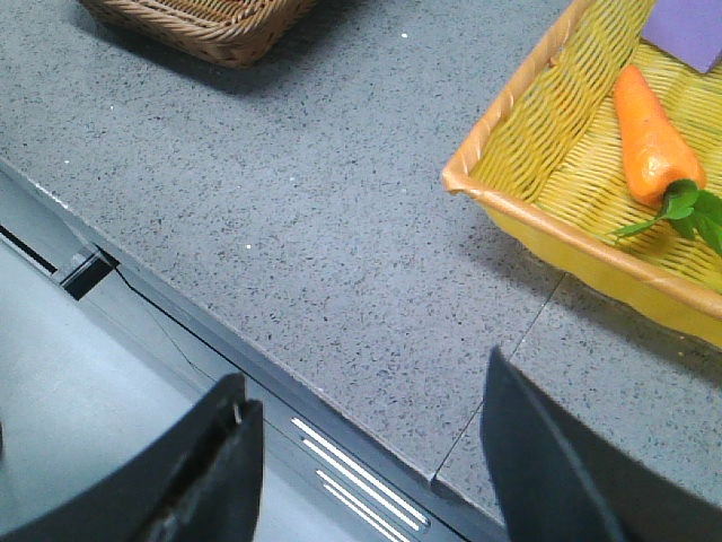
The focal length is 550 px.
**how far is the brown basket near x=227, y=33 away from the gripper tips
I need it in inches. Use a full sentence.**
Measured from the fingertips, the brown basket near x=227, y=33 is 13.4 in away.

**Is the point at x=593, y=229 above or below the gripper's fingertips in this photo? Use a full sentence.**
In the photo, the point at x=593, y=229 is above the gripper's fingertips.

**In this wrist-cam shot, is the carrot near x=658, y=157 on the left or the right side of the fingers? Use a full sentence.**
In this image, the carrot near x=658, y=157 sits on the gripper's right.

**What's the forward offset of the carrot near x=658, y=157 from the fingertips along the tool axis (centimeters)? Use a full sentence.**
The forward offset of the carrot near x=658, y=157 from the gripper's fingertips along the gripper's pointing direction is 23.1 cm.

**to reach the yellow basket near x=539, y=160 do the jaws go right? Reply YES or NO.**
YES

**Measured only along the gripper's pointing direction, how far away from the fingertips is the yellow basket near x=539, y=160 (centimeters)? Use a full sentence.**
Depth-wise, along the approach, the yellow basket near x=539, y=160 lies in front of the fingers by 25.5 cm.

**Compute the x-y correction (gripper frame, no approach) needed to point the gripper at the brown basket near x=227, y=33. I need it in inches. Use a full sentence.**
The alignment correction needed for the brown basket near x=227, y=33 in the gripper's frame is 3.7 in to the left and 3.2 in up.

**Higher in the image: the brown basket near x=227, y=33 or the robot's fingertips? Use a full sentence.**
The brown basket near x=227, y=33 is higher in the image.

